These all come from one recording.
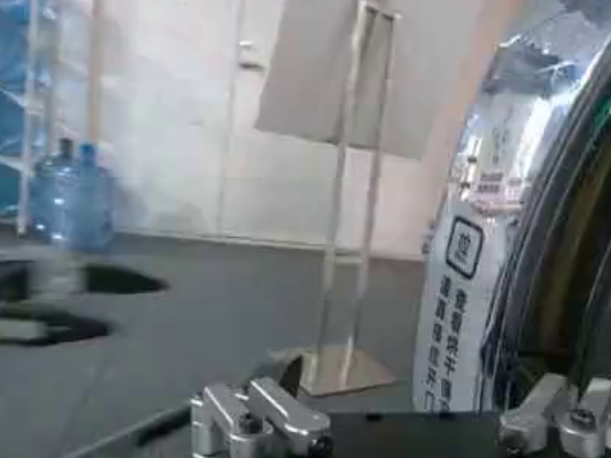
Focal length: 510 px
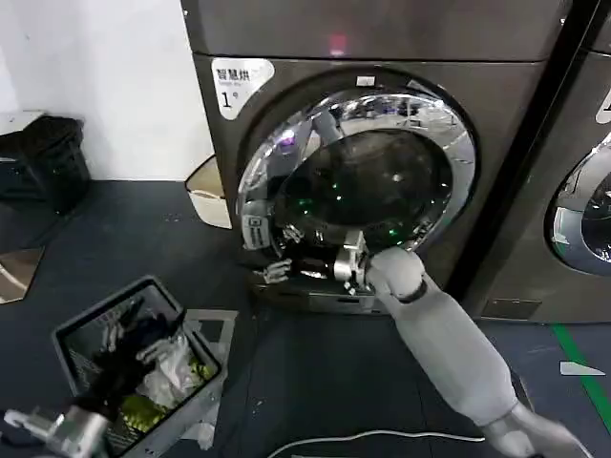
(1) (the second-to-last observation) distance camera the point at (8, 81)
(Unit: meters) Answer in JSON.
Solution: {"result_m": 3.00}
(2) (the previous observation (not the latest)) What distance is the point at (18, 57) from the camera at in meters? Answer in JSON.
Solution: {"result_m": 2.99}
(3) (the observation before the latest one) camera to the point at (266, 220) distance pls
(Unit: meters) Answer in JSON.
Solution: {"result_m": 3.43}
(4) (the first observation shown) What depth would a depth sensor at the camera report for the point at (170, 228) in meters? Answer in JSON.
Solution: {"result_m": 3.33}
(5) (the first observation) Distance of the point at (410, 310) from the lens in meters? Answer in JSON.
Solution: {"result_m": 2.23}
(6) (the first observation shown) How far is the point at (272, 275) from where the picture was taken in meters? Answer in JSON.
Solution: {"result_m": 2.67}
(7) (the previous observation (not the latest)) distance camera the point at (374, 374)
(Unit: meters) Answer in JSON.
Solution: {"result_m": 1.50}
